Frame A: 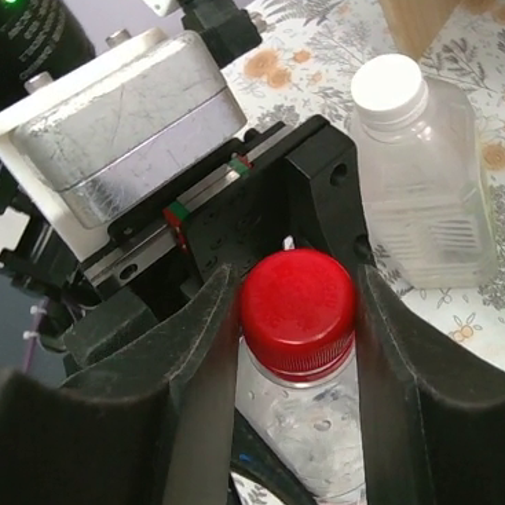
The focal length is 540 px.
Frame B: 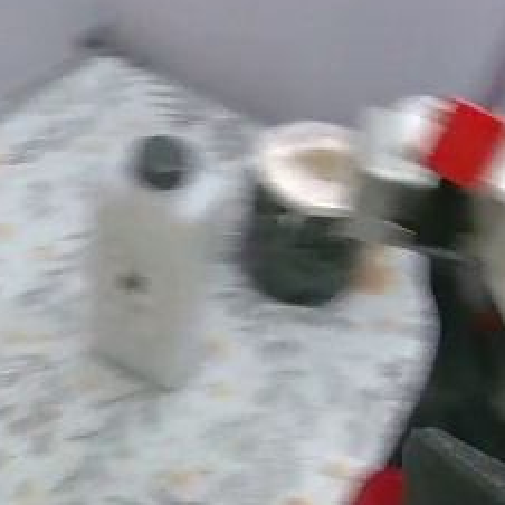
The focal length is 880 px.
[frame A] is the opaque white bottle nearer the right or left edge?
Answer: Right.
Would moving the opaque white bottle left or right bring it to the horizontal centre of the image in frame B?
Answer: Right.
